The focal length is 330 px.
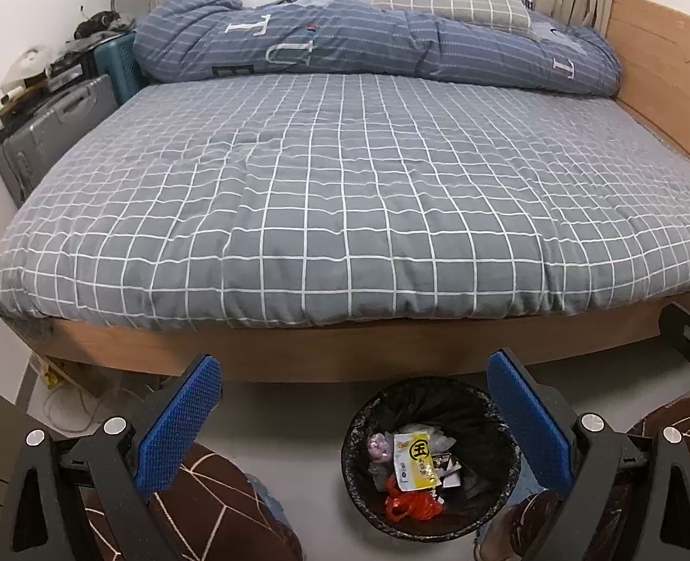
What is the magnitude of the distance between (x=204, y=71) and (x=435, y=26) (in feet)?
2.552

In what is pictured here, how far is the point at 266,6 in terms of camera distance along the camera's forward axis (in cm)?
87.2

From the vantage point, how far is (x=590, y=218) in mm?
411

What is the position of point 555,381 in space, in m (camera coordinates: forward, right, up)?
(0.766, 0.587, -0.291)

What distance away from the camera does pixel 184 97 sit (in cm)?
81.0

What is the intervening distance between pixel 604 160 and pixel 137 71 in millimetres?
1518

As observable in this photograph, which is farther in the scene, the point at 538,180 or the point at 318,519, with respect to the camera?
the point at 318,519

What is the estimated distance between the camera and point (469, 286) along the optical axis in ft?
1.168

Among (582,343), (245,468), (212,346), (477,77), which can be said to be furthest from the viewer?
(477,77)

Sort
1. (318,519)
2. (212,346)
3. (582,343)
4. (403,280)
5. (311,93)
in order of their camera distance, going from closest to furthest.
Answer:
(403,280)
(212,346)
(582,343)
(318,519)
(311,93)

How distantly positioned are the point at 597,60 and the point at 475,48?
65.0 centimetres

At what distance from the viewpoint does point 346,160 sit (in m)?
0.498

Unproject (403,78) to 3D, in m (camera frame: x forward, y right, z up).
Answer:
(0.893, 0.182, 0.632)

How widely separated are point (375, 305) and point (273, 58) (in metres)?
0.928

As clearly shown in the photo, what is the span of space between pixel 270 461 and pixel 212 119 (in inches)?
31.02

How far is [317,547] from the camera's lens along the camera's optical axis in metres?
0.533

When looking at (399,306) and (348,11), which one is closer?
(399,306)

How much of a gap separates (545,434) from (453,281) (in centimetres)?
29.5

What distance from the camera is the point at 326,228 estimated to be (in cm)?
37.7

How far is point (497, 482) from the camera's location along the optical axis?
429 millimetres

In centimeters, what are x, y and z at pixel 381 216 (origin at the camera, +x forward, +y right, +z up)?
(39.0, 4.4, 7.5)

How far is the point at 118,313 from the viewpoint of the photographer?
1.176 feet

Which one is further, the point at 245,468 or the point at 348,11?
the point at 348,11
